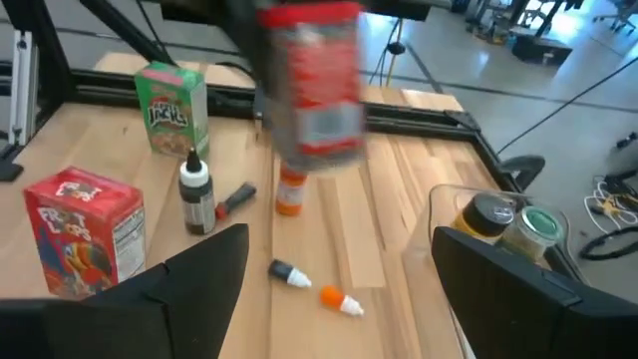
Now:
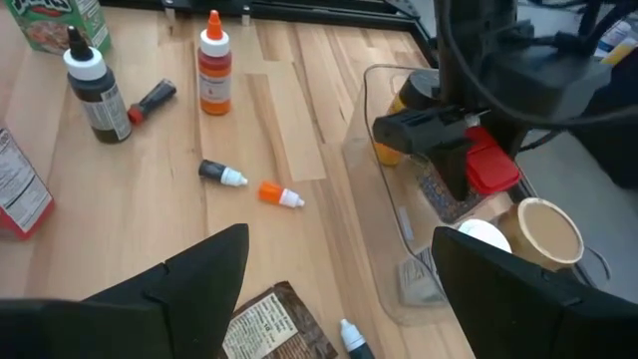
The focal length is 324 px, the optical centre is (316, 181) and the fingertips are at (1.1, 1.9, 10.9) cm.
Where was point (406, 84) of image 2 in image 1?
[470, 204]
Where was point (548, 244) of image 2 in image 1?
out of view
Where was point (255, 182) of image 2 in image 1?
[318, 286]
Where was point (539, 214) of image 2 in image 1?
out of view
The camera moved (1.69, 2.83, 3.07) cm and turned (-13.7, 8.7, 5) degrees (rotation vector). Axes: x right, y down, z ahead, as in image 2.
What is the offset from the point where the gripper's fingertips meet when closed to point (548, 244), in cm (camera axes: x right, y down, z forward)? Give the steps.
Match in image 1: out of view, so can't triangulate
Depth by eye ≈ 25.5 cm
Right of the camera ≈ 18.5 cm
Down from the camera ≈ 5.1 cm
Offset = (right, down, depth) - fingertips = (18.5, 5.1, 25.5) - (1.1, 1.9, 10.9) = (17.4, 3.2, 14.6) cm
If I closed now, would that point be between the fingertips? no
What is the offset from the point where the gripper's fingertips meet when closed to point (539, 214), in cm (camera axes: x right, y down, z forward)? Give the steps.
Match in image 1: out of view, so can't triangulate
Depth by eye ≈ 26.7 cm
Right of the camera ≈ 18.6 cm
Down from the camera ≈ 2.8 cm
Offset = (right, down, depth) - fingertips = (18.6, 2.8, 26.7) - (1.1, 1.9, 10.9) = (17.5, 0.9, 15.8) cm
If I closed now, would that point be between the fingertips? no
